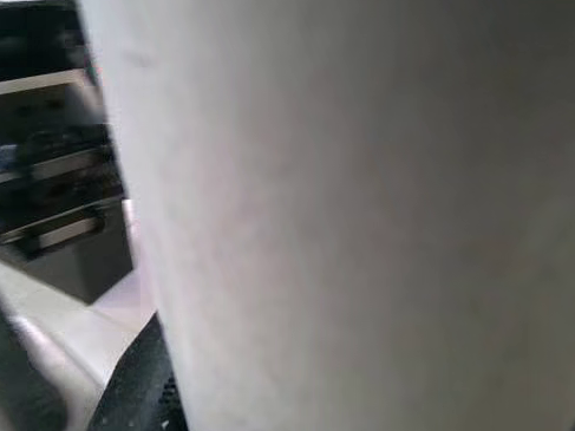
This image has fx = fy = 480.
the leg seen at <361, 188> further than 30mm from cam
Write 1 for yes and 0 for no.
1
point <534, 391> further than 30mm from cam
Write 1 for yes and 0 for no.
1
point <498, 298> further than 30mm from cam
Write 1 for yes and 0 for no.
1
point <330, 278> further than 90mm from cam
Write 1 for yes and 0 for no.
0
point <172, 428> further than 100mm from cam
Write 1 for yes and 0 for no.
0
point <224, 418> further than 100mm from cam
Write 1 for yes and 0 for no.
0
